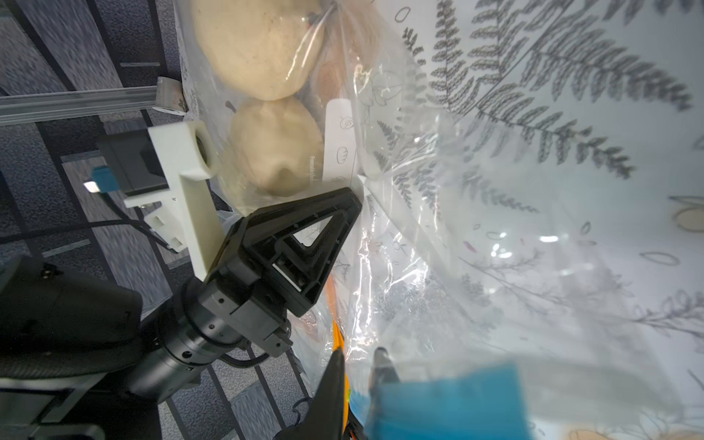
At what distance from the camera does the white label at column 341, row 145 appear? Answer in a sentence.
The white label at column 341, row 145 sits 18.6 centimeters from the camera.
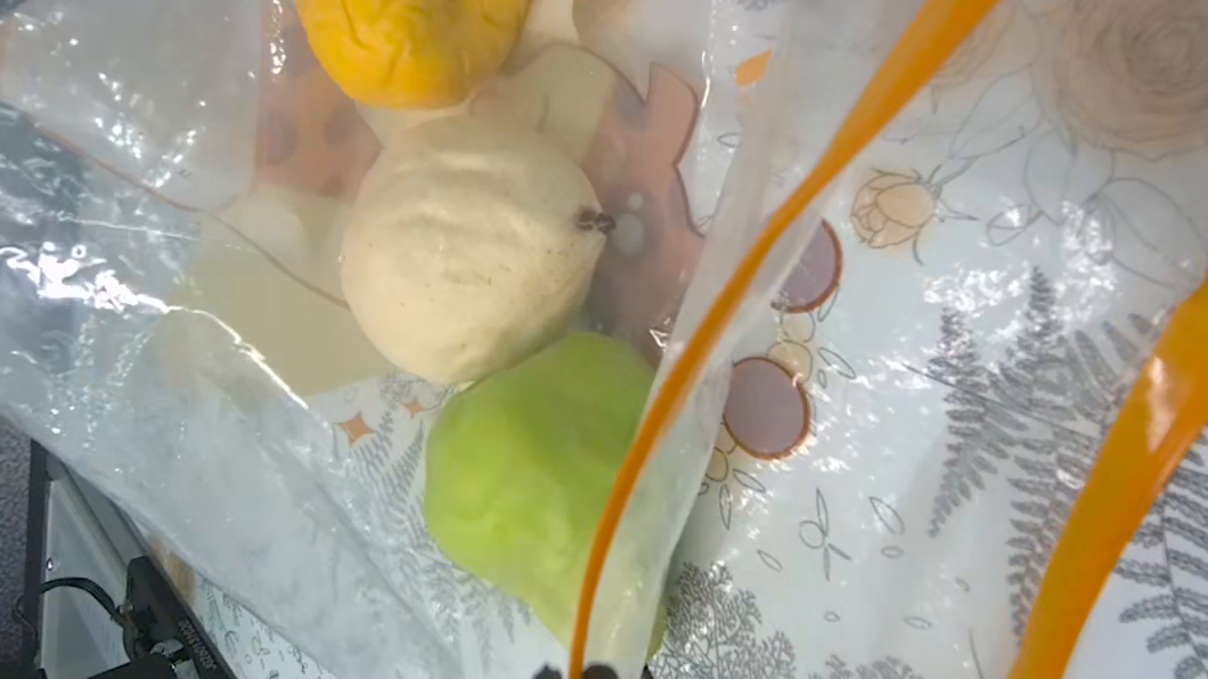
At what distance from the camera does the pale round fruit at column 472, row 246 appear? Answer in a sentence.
The pale round fruit at column 472, row 246 sits 19.5 centimeters from the camera.
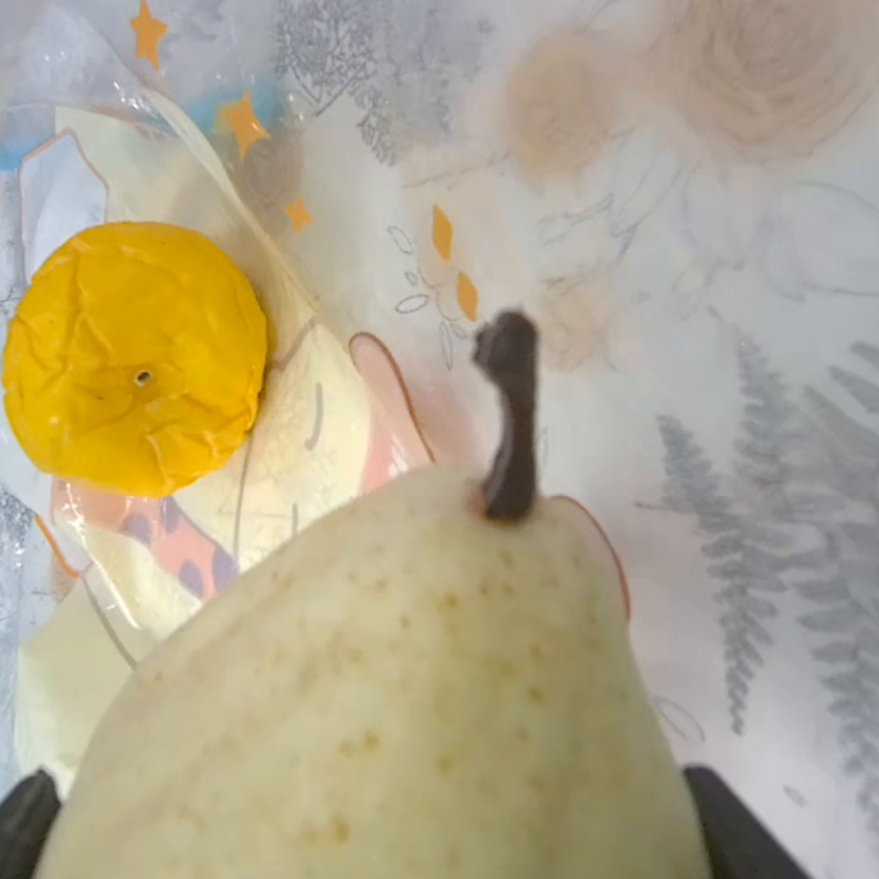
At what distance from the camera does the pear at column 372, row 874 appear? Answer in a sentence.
The pear at column 372, row 874 sits 6.7 centimeters from the camera.
